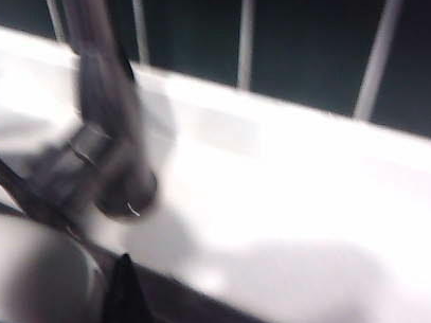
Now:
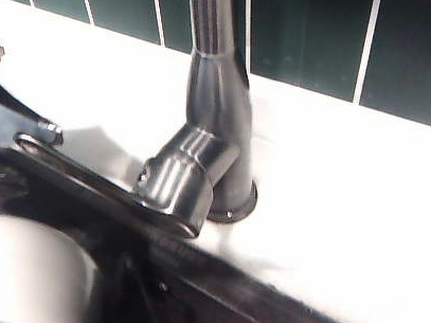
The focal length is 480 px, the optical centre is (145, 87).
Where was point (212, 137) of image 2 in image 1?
[103, 134]
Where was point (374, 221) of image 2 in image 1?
[266, 203]
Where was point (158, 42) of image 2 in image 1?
[56, 41]
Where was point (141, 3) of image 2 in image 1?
[34, 2]
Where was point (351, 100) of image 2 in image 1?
[240, 89]
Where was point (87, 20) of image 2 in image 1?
out of view
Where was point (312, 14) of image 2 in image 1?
[198, 9]
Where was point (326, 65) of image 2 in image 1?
[215, 57]
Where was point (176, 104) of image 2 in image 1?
hidden
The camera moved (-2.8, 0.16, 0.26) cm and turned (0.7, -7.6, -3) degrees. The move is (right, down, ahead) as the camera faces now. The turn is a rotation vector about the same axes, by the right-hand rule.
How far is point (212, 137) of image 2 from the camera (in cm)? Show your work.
In image 1: (103, 134)
Lens distortion: small
Without the rotation = (103, 134) rotated by (-0.7, 7.6, 3) degrees = (164, 139)
Parallax in x = 164 - 212 = -48 px
Pixels from centre = 164 - 145 = 19 px
Depth = (focal length · move right - pixels from centre · move ahead) / parallax = (480 · (-2.8) - 19 · 0.26) / (-48) = (-1344 - 4.94) / (-48) = -1348.94 / (-48) = 28.1 cm
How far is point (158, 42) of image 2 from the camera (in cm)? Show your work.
In image 1: (56, 41)
Lens distortion: small
Without the rotation = (56, 41) rotated by (-0.7, 7.6, 3) degrees = (123, 45)
Parallax in x = 123 - 158 = -35 px
Pixels from centre = 123 - 145 = -22 px
Depth = (focal length · move right - pixels from centre · move ahead) / parallax = (480 · (-2.8) - (-22) · 0.26) / (-35) = (-1344 - (-5.72)) / (-35) = -1338.28 / (-35) = 38.2 cm
